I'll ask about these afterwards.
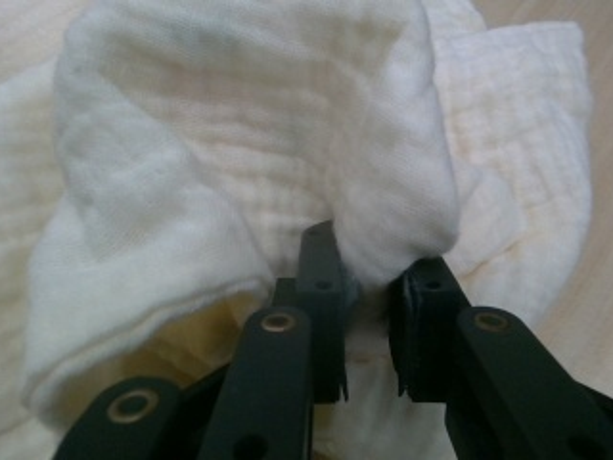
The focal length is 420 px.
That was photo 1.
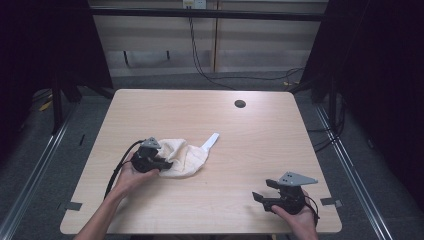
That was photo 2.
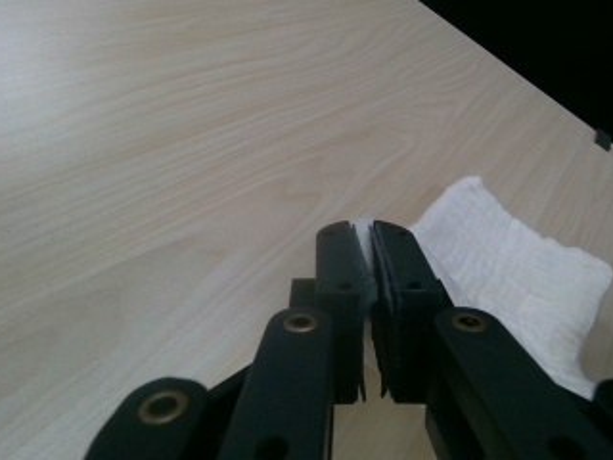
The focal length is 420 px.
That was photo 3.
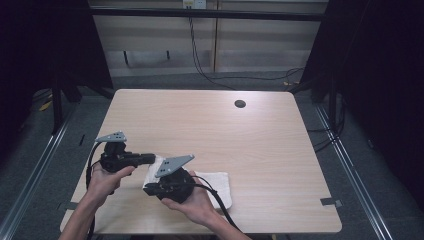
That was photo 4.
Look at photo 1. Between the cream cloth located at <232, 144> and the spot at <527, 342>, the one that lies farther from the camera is the cream cloth located at <232, 144>.
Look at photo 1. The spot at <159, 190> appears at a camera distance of 9.7 centimeters.
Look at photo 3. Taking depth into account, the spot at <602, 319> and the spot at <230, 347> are 27.2 centimeters apart.
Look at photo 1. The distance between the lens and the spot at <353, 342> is 9.3 centimeters.
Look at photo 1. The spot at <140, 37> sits 10.0 centimeters from the camera.
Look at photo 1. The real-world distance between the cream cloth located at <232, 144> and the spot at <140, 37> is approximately 3.3 centimeters.
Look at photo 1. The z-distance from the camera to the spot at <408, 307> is 7.7 centimeters.
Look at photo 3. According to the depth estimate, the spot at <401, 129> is 36.1 centimeters from the camera.
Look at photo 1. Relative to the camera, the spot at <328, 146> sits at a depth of 10.3 centimeters.
